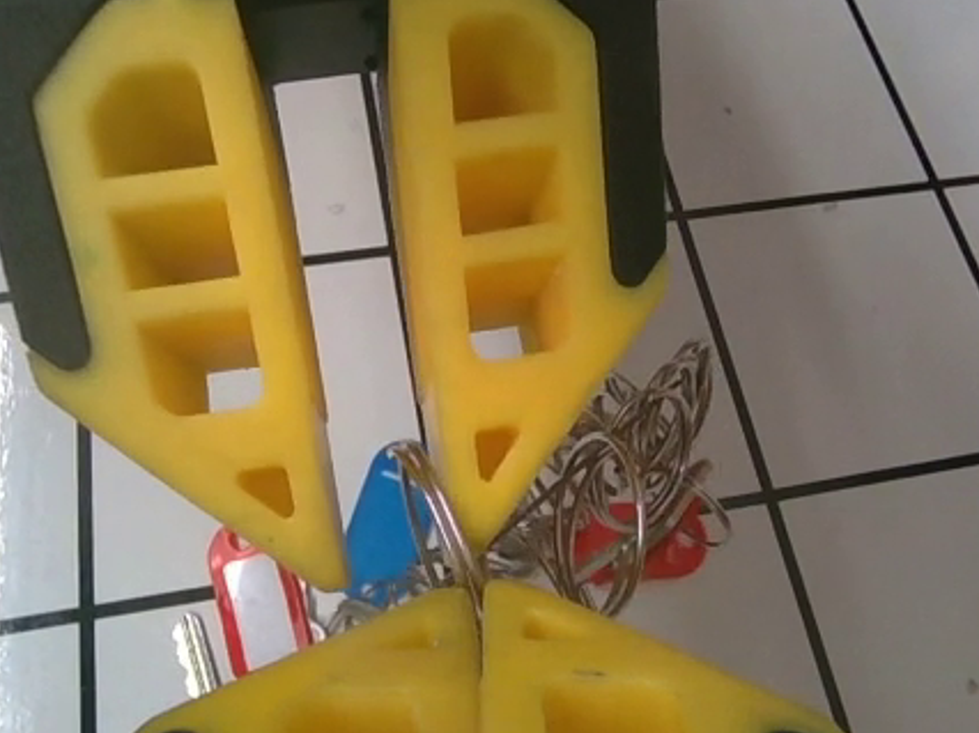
Q: Should the robot shift its gripper right or left to make more space between the gripper and the red tag @ (x=260, y=598)?
[a] right
[b] left
A: a
Q: Measured directly from the gripper's fingertips, is the blue plastic tag @ (x=382, y=552) at most 0.2 meters away?
[a] No
[b] Yes
A: b
